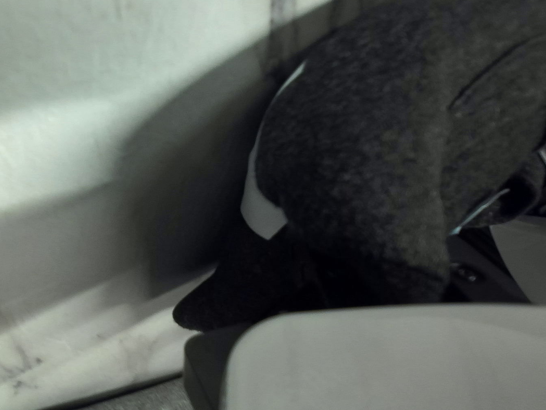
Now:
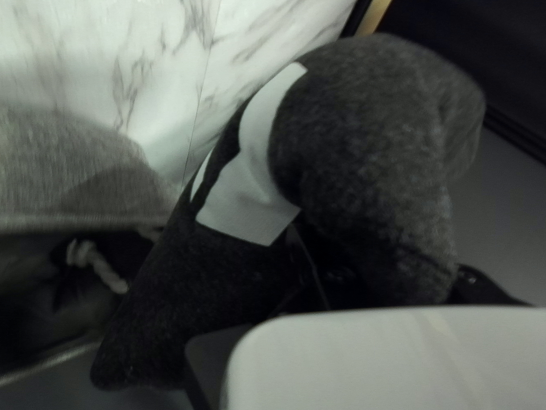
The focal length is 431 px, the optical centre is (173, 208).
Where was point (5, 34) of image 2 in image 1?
[102, 357]
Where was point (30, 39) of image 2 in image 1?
[124, 351]
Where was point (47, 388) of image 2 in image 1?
out of view
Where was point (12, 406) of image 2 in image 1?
out of view
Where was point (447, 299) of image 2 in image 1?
on the gripper
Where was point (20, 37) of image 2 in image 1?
[115, 354]
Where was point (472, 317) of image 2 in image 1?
on the gripper
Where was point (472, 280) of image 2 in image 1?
on the gripper
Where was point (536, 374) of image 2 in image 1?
on the gripper
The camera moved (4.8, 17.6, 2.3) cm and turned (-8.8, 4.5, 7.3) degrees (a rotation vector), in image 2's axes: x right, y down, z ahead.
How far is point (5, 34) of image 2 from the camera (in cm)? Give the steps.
Same point in image 1: (102, 357)
Lens distortion: small
Without the rotation = (102, 357) rotated by (8.8, -4.5, -7.3) degrees = (85, 297)
Parallax in y = 297 - 34 = 263 px
Pixels from centre = 297 - 208 = 89 px
Depth = (focal length * move down - pixels from centre * move ahead) / parallax = (431 * 17.6 - 89 * 2.3) / 263 = (7585.6 - 204.7) / 263 = 7380.9 / 263 = 28.1 cm
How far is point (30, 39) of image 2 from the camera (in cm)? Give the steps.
Same point in image 1: (124, 351)
Lens distortion: small
Without the rotation = (124, 351) rotated by (8.8, -4.5, -7.3) degrees = (106, 289)
Parallax in y = 289 - 39 = 250 px
Pixels from centre = 289 - 208 = 81 px
Depth = (focal length * move down - pixels from centre * move ahead) / parallax = (431 * 17.6 - 81 * 2.3) / 250 = (7585.6 - 186.3) / 250 = 7399.3 / 250 = 29.6 cm
